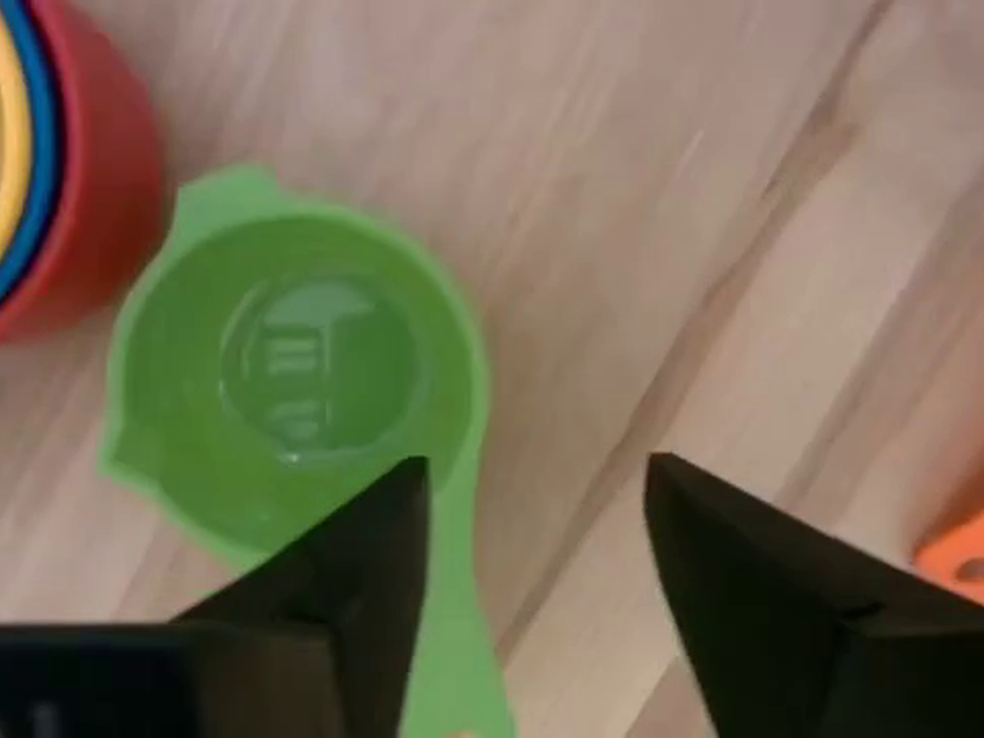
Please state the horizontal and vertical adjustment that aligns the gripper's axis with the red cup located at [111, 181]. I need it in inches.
left: 3.0in and up: 1.9in

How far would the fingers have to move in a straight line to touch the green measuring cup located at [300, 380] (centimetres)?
7.6cm

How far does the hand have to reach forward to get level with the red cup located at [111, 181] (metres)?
0.028m

